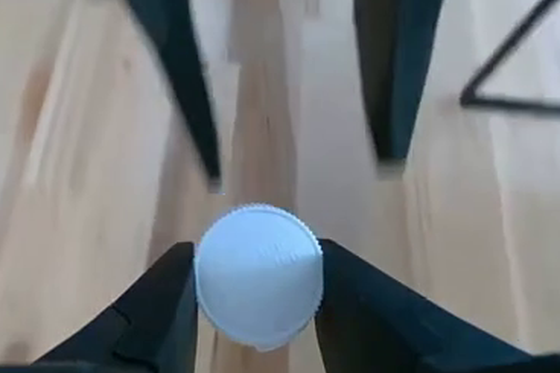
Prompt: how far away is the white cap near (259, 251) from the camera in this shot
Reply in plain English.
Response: Relative to the camera, the white cap near (259, 251) sits at a depth of 94 millimetres.

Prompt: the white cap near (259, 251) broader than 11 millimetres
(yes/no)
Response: yes

